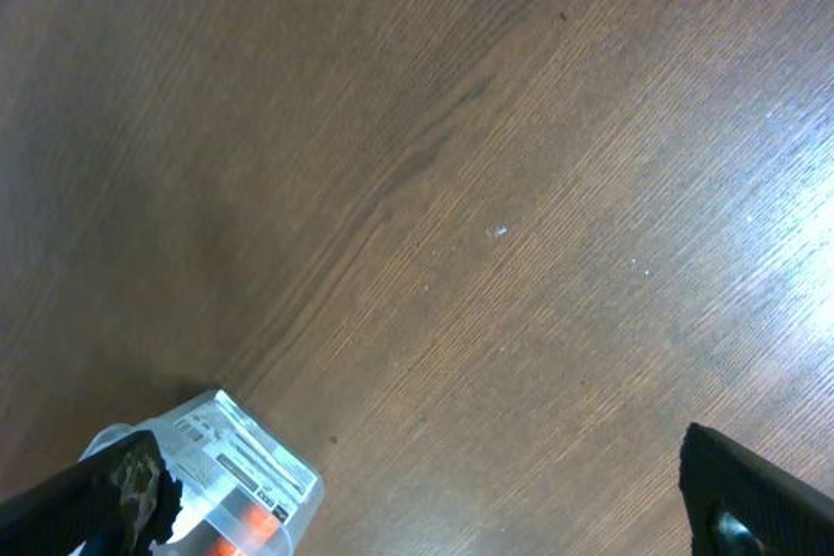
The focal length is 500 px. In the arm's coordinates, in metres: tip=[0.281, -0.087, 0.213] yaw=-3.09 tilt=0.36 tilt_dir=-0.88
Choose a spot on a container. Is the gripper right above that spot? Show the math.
Container: pixel (255, 488)
Where the gripper would land: (483, 283)
Error right in the image ≈ -0.126 m
Error up in the image ≈ -0.120 m
Image right, in the arm's axes = (cos(yaw), sin(yaw)) = (cos(-3.09), sin(-3.09)) = (-0.999, -0.052)
Image up, in the arm's axes = (-sin(yaw), cos(yaw)) = (0.052, -0.999)
Move = error right * image right + error up * image up = -0.126 * (-0.999, -0.052) + (-0.120) * (0.052, -0.999) = (0.120, 0.126) m
New position = tip + move = (0.281, -0.087) + (0.120, 0.126) = (0.401, 0.039) m
Length of the move = sqrt(0.120^2 + 0.126^2) = 0.174 m
Lined up (within 0.02 m)? 0.174 >= 0.02, so no
